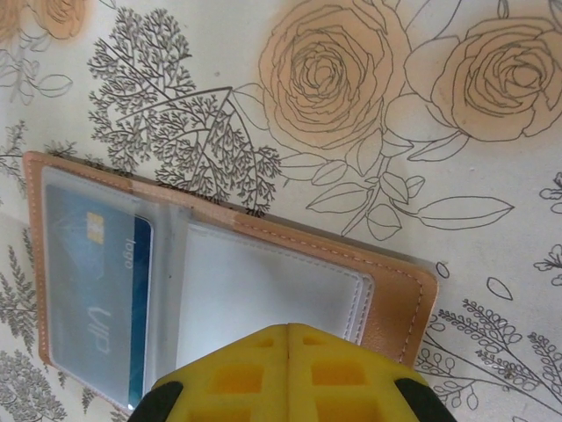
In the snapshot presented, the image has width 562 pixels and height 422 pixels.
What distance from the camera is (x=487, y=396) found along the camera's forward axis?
0.089 m

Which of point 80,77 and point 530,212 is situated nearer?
point 530,212

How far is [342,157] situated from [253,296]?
0.050m

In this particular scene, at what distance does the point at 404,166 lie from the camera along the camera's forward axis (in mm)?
86

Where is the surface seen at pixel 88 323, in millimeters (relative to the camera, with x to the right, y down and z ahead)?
(-79, 46, 138)

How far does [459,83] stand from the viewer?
7.8 cm

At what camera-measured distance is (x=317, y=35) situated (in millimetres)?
89

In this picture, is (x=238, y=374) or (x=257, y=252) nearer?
(x=238, y=374)

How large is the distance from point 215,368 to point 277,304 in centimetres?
3.8

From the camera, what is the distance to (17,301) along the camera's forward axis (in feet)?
0.583

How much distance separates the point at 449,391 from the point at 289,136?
0.272 feet

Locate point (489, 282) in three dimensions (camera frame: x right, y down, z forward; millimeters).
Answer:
(51, 18, 83)

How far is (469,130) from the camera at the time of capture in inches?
3.11

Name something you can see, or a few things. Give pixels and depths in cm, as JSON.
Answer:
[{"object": "card holder", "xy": [395, 294], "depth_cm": 9.1}]

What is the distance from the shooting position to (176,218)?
113 millimetres

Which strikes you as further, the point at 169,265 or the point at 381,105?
the point at 169,265

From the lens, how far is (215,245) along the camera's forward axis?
0.109 metres

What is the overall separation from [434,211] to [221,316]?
7.3 centimetres
